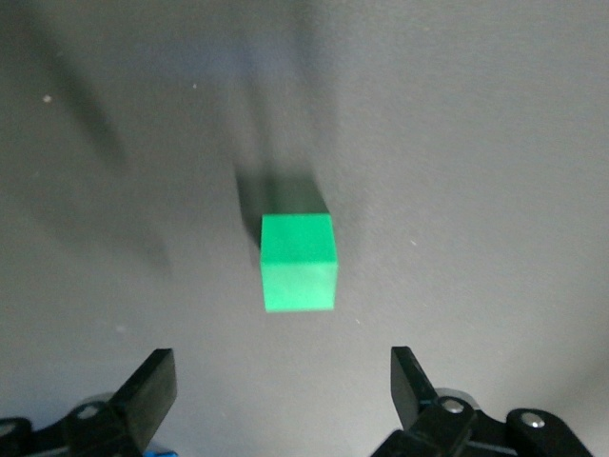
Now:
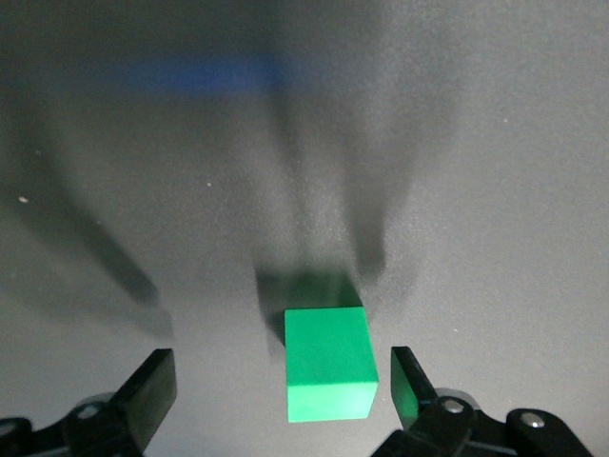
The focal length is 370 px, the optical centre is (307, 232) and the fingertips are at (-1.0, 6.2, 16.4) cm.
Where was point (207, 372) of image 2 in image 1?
[199, 286]
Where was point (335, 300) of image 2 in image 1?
[303, 204]
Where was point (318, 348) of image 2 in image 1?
[288, 242]
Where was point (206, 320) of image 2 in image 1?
[197, 229]
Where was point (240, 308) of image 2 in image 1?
[224, 213]
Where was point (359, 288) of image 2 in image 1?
[323, 193]
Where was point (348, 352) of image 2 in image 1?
[314, 247]
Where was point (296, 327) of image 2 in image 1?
[271, 228]
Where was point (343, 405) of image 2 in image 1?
[309, 290]
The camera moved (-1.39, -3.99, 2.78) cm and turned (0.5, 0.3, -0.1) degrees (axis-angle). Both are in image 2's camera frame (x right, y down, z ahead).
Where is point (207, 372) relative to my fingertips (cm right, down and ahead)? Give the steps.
Match in image 1: (199, 286)
Lens distortion: small
Without the rotation = (199, 286) rotated by (-0.5, -0.3, 0.1) degrees = (197, 289)
Disparity in y = 289 − 372 = -83 px
Pixels from centre = 289 − 232 = 57 px
Depth = (focal length × move down − pixels from centre × move ahead) / disparity = (370 × (-3.99) − 57 × 2.78) / (-83) = (-1476.3 − 158.46) / (-83) = -1634.76 / (-83) = 19.7 cm
Right of the camera = (x − centre x) × depth / focal length = (207 − 307) × 19.7 / 370 = -5.3 cm
Down from the camera = (y − centre y) × depth / focal length = (372 − 232) × 19.7 / 370 = 7.5 cm
Offset = (right, down, depth) − fingertips = (-5.3, 7.5, 19.7) − (-1.0, 6.2, 16.4) = (-4.3, 1.3, 3.3) cm
Would the fingertips close on that exact spot? no
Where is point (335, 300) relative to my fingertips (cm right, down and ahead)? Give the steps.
Match in image 1: (303, 204)
Lens distortion: small
Without the rotation = (303, 204) rotated by (-0.5, -0.3, 0.1) degrees = (301, 207)
Disparity in y = 207 − 300 = -93 px
Pixels from centre = 207 − 232 = -25 px
Depth = (focal length × move down − pixels from centre × move ahead) / disparity = (370 × (-3.99) − (-25) × 2.78) / (-93) = (-1476.3 − (-69.5)) / (-93) = -1406.8 / (-93) = 15.1 cm
Right of the camera = (x − centre x) × depth / focal length = (335 − 307) × 15.1 / 370 = 1.1 cm
Down from the camera = (y − centre y) × depth / focal length = (300 − 232) × 15.1 / 370 = 2.8 cm
Offset = (right, down, depth) − fingertips = (1.1, 2.8, 15.1) − (-1.0, 6.2, 16.4) = (2.1, -3.4, -1.3) cm
Would the fingertips close on that exact spot? no
